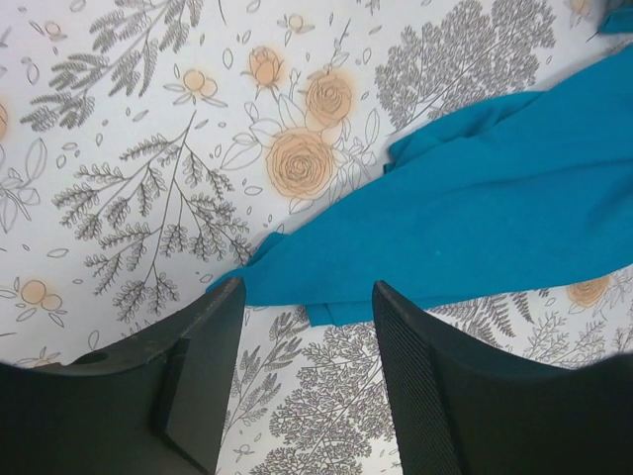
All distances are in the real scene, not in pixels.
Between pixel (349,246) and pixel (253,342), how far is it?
roughly 3.2 in
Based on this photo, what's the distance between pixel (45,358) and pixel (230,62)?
The distance is about 7.4 in.
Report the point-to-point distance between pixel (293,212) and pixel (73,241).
Estimated: 4.6 in.
